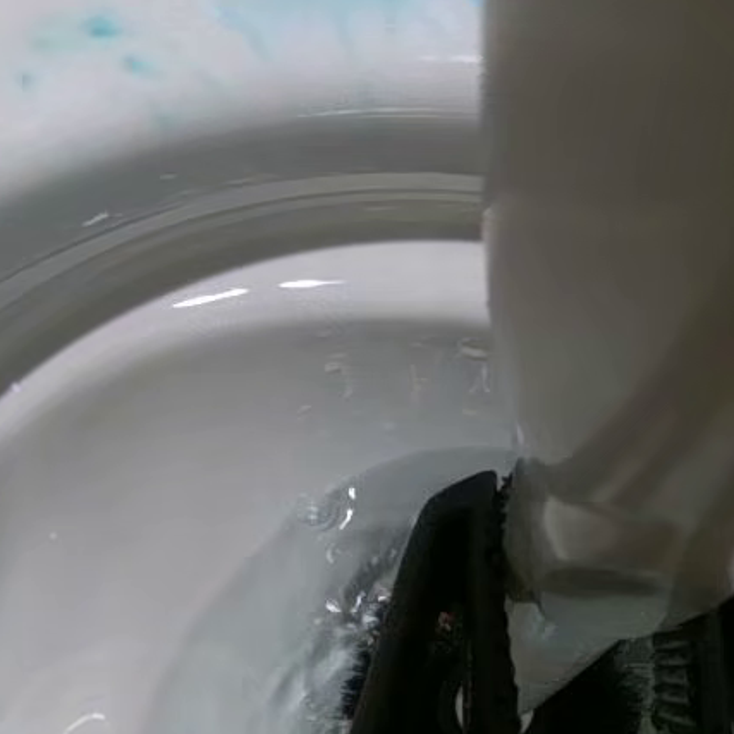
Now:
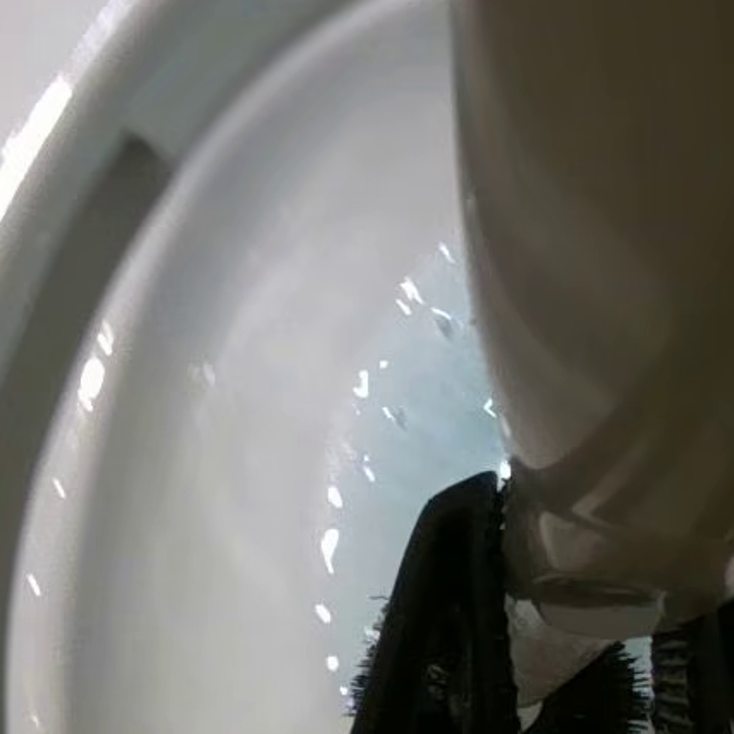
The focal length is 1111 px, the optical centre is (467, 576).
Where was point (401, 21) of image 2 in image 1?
[26, 452]
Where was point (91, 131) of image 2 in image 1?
out of view
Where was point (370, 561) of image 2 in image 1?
out of view
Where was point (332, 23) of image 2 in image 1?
out of view
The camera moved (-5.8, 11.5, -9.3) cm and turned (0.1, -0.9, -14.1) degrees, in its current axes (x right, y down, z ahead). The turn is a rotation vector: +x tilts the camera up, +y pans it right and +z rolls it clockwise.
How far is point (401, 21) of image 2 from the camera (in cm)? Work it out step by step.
In image 1: (26, 452)
Lens distortion: small
Without the rotation = (26, 452) rotated by (-0.1, 0.9, 14.1) degrees = (89, 354)
Disparity in y = 354 − 21 = 333 px
Pixels from centre = 354 − 576 = -222 px
Depth = (focal length × move down − pixels from centre × move ahead) ÷ disparity = (1111 × 11.5 − (-222) × (-9.3)) ÷ 333 = (12776.5 − 2064.6) ÷ 333 = 10711.9 ÷ 333 = 32.2 cm
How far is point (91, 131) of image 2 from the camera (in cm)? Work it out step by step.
In image 1: out of view, so can't triangulate
Estimated depth ≈ 26.5 cm
